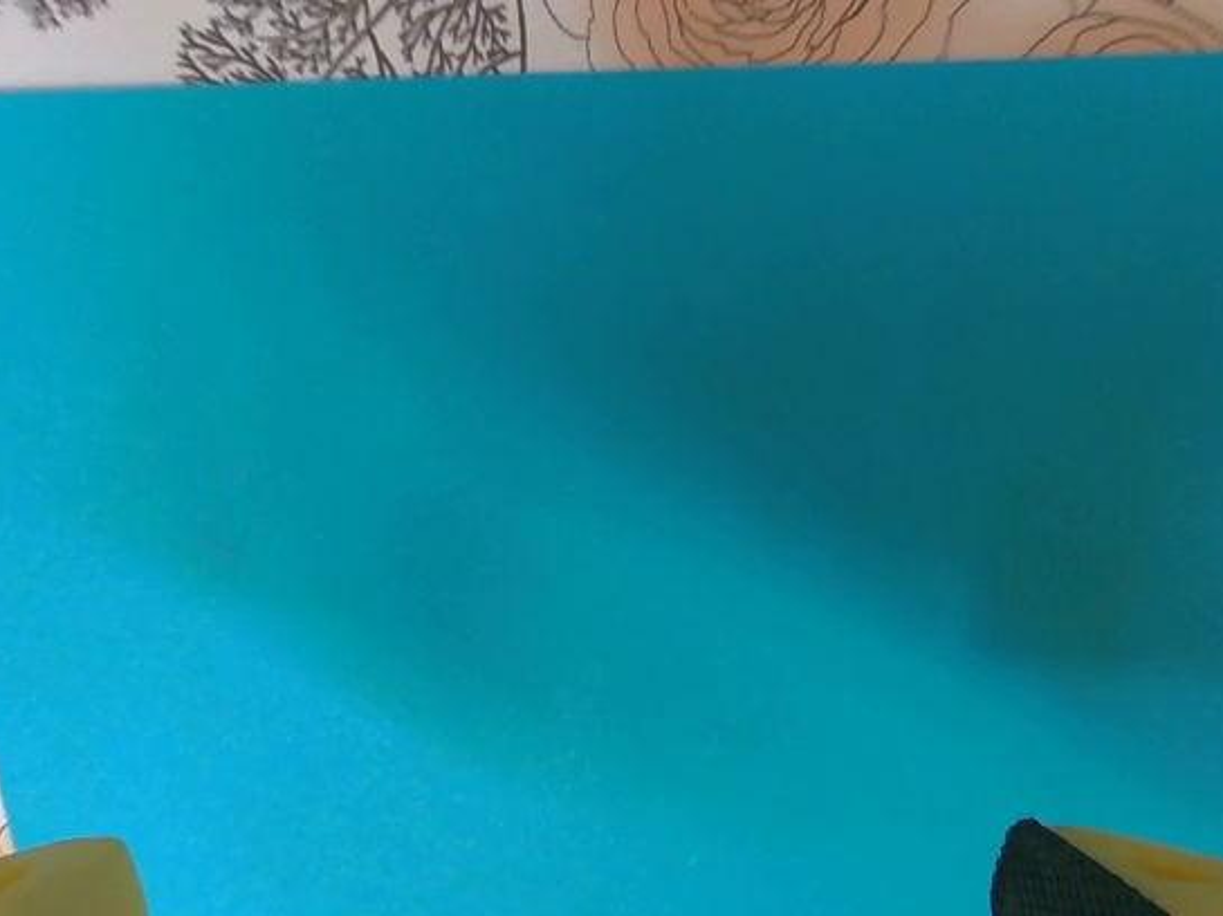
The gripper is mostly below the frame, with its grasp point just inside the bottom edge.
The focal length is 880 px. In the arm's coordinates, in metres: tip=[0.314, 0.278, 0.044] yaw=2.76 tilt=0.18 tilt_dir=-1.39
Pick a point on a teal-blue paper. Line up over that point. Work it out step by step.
Teal-blue paper: at (564, 537)
Where the gripper would land: (592, 724)
Offset right in the picture ~ -0.004 m
Offset up in the picture ~ 0.028 m
Picture right, in the arm's axes = (cos(yaw), sin(yaw)) = (cos(2.76), sin(2.76)) = (-0.928, 0.372)
Picture up, in the arm's axes = (-sin(yaw), cos(yaw)) = (-0.372, -0.928)
Move = offset right * picture right + offset up * picture up = -0.004 * (-0.928, 0.372) + 0.028 * (-0.372, -0.928) = (-0.007, -0.027) m
New position = tip + move = (0.314, 0.278) + (-0.007, -0.027) = (0.307, 0.251) m
Distance to move = sqrt((-0.007)**2 + (-0.027)**2) = 0.028 m
Lined up already (within 0.02 m)? 0.028 >= 0.02, so no
